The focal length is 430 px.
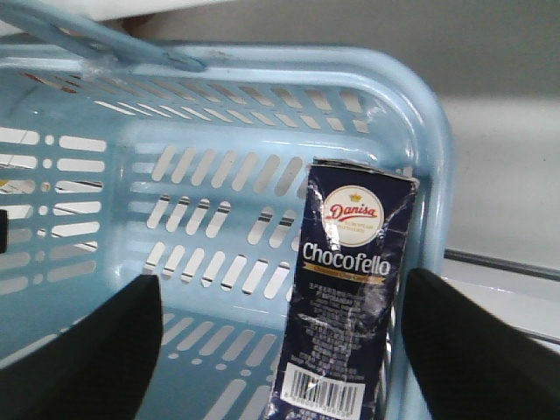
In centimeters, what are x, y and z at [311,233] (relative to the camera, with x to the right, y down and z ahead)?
(1.1, 1.4, 16.0)

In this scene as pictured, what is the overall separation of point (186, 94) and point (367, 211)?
13.0cm

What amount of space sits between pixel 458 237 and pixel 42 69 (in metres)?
0.294

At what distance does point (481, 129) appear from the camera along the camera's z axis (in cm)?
35.6

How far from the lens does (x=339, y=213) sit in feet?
0.510

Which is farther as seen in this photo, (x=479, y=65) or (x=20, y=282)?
(x=479, y=65)

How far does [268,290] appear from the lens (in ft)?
1.101

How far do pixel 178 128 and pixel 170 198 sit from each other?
0.059 meters

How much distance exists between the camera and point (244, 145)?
33.8cm

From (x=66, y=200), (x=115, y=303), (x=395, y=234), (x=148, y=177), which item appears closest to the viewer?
(x=115, y=303)

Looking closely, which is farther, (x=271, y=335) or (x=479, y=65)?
(x=479, y=65)

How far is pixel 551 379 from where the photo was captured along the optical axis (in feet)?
0.224

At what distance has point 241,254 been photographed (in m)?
0.344

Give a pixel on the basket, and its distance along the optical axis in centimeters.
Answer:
[220,97], 23.3 centimeters

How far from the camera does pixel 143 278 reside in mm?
113

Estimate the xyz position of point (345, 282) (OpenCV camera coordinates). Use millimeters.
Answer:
(23, 31, 156)

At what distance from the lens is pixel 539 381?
0.067 metres

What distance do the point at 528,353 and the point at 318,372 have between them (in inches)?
3.87
